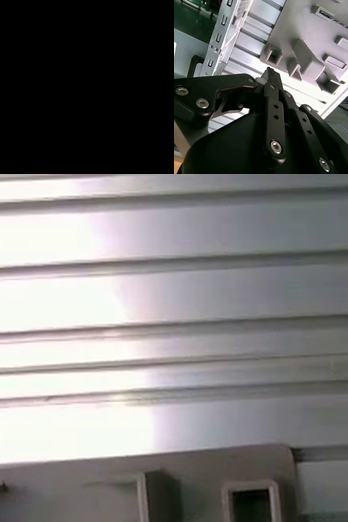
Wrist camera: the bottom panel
1. Distance, the surface at 307,319 to the surface at 319,426, in m? Answer in JSON.
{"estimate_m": 0.064}
2. How far is the surface at 273,207 from where the picture was taken, in m? Answer in JSON.
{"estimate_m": 0.386}
3. Length of the straight line joining the surface at 135,327 and the surface at 288,391, in m? Answer in JSON.
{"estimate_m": 0.100}
4. distance the surface at 273,207 and the surface at 49,321
(Unit: m) Answer in JSON.
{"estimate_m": 0.152}
5. Does the surface at 261,490 appear deeper in the image than the surface at 49,321? Answer in JSON.
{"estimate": false}
6. Camera distance of the surface at 307,319, in m? Answer in JSON.
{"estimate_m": 0.371}
7. How far back from the lens is the surface at 288,391, in m? Answer in JSON.
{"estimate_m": 0.366}
